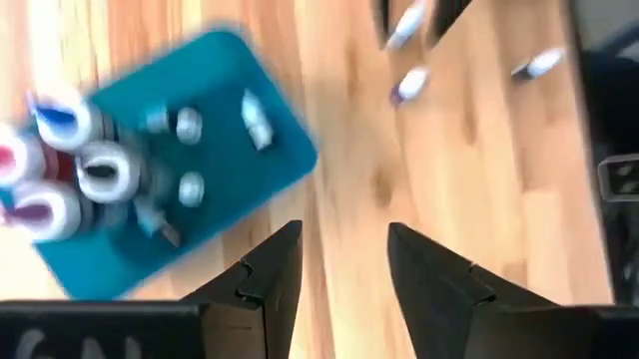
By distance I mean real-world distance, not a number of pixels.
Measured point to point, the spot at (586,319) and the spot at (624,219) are 16.8 inches apart.
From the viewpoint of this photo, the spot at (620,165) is 13.3 inches away.
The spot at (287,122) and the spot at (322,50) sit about 2.9 inches from each other.
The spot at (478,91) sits 12.6 inches from the camera.
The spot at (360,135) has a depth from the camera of 11.6 inches.
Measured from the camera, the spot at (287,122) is 11.0 inches away.
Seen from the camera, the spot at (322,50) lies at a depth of 11.4 inches.
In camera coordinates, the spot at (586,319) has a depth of 1.5 inches.
